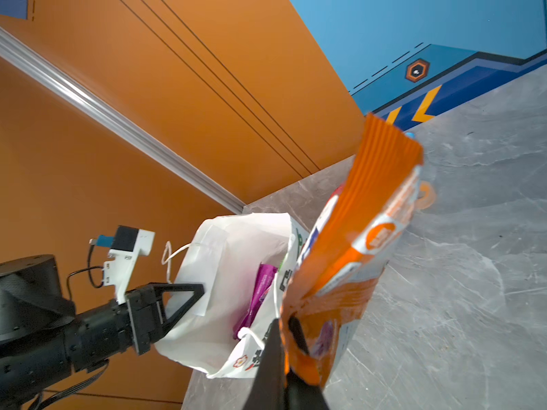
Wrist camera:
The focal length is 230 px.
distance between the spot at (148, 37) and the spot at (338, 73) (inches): 17.5
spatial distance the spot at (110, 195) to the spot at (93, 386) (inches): 18.0
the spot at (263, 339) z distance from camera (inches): 10.5
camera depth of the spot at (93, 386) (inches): 23.2
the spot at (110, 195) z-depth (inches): 28.0
